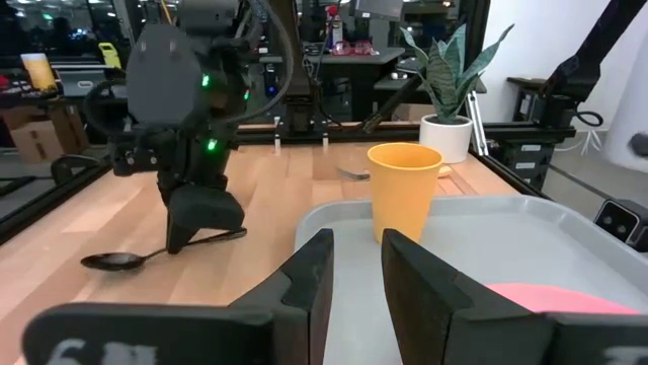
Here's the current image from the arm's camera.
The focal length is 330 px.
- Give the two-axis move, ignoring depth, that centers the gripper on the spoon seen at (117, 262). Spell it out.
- Twenty-four centimetres to the left; fifteen centimetres down
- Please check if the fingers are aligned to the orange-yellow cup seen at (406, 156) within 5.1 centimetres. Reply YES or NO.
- NO
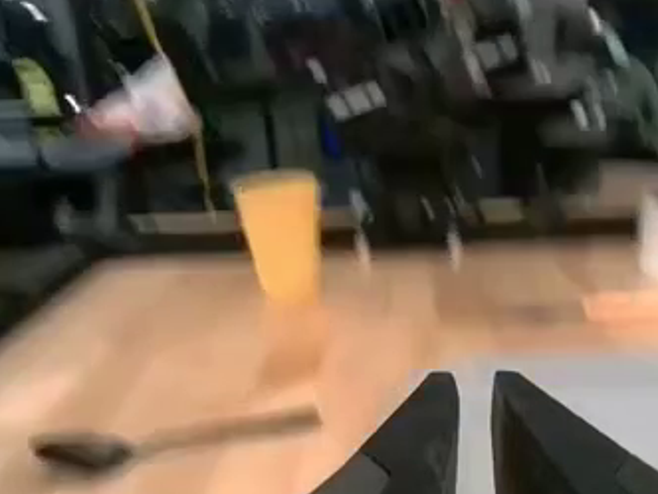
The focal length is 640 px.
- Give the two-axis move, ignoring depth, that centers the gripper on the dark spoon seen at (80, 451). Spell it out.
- Twenty-two centimetres to the left; seventeen centimetres down
